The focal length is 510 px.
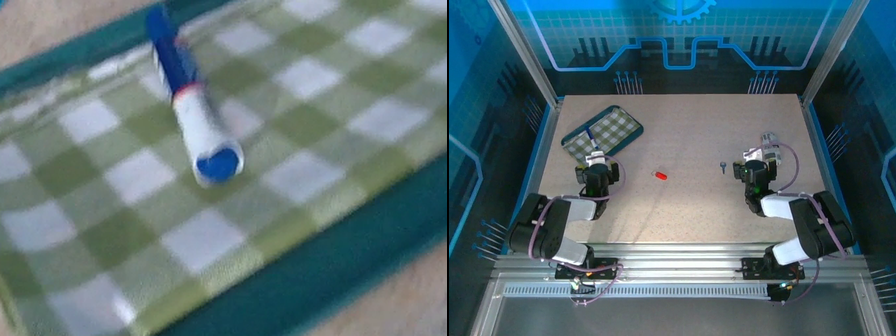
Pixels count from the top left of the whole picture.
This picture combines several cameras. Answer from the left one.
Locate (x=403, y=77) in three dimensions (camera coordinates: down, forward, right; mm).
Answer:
(-41, 244, 83)

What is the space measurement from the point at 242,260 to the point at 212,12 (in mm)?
177

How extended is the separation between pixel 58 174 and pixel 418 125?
158mm

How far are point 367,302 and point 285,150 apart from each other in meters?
0.073

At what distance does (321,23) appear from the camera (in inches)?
11.33

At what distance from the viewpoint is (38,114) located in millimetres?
262

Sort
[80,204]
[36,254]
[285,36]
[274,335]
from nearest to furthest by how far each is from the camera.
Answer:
[274,335] < [36,254] < [80,204] < [285,36]

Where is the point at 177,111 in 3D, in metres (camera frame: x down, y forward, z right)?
(-0.025, 0.229, -0.020)

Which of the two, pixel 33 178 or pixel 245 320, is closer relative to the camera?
pixel 245 320

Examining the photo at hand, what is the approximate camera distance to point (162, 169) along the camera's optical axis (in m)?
0.222

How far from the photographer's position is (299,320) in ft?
0.552

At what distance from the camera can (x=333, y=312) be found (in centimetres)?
16.6

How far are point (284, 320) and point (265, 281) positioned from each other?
16mm

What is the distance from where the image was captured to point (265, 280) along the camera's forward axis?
18.2cm

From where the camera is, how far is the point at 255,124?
236mm

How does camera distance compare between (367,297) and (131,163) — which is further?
(131,163)

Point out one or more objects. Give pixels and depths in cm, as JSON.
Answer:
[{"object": "teal tray", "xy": [333, 288], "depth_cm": 17.8}, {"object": "blue-and-white pen", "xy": [191, 101], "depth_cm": 22.6}]

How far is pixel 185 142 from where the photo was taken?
21.6 centimetres
